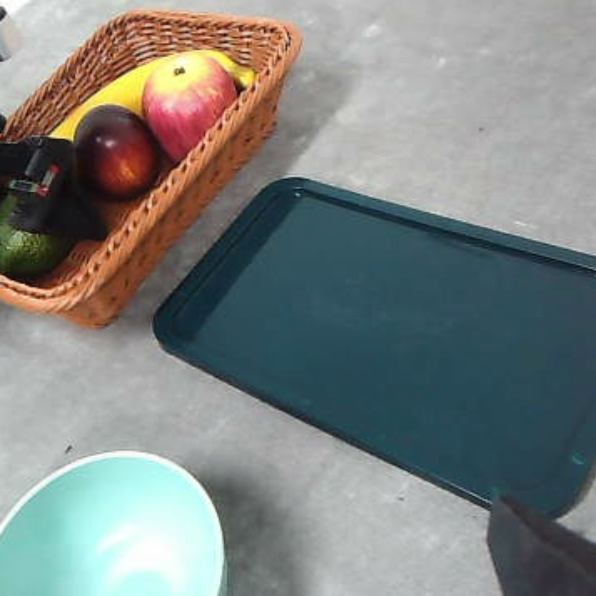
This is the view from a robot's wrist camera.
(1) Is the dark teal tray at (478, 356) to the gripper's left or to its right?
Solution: Right.
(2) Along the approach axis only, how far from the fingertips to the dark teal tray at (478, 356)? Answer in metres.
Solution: 0.273 metres.
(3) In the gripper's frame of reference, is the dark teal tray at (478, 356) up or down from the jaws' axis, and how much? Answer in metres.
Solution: Down: 0.083 metres.
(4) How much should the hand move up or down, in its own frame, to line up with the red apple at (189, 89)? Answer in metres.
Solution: Up: 0.046 metres.
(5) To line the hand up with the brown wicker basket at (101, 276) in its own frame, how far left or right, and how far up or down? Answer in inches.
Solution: Left: 2.6 inches, then down: 2.1 inches.
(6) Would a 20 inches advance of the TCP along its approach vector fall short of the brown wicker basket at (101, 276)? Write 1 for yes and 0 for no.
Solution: 0
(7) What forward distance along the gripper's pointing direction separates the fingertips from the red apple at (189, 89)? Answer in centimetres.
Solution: 44.3 centimetres.
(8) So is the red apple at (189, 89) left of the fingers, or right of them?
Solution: Left.
